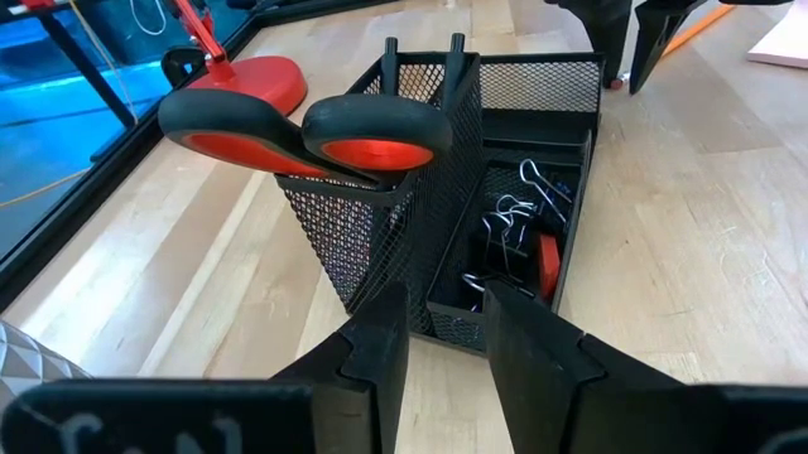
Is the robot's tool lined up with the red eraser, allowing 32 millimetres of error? no
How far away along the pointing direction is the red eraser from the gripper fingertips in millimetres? 83 millimetres
